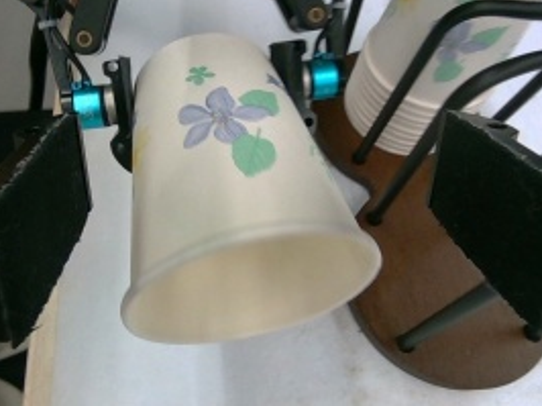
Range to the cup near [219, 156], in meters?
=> 0.103 meters.
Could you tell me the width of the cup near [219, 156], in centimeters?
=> 5.3 centimeters.
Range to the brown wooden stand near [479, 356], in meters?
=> 0.203 meters.
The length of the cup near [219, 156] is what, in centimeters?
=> 8.4 centimeters.
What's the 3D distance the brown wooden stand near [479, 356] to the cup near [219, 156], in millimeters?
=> 181 millimeters.
